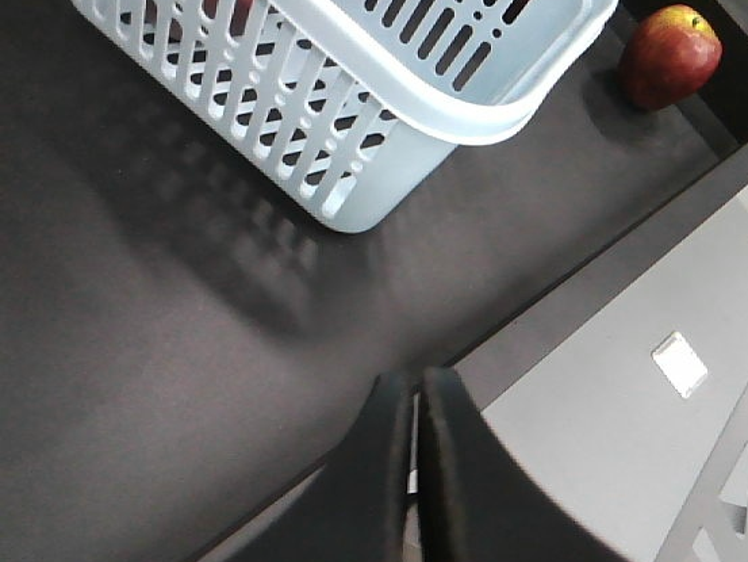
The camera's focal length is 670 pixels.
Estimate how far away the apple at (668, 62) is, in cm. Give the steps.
Real size ~ 7.1 cm
Edges: (642, 22), (690, 94)
Size in pixels = sqrt((690 - 642)**2 + (94 - 22)**2) = 87 px
Distance = focal length * real size / size in pixels = 670 * 7.1 / 87 = 54.7 cm
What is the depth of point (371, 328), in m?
0.373
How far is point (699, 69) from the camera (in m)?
0.538
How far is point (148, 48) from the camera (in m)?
0.368
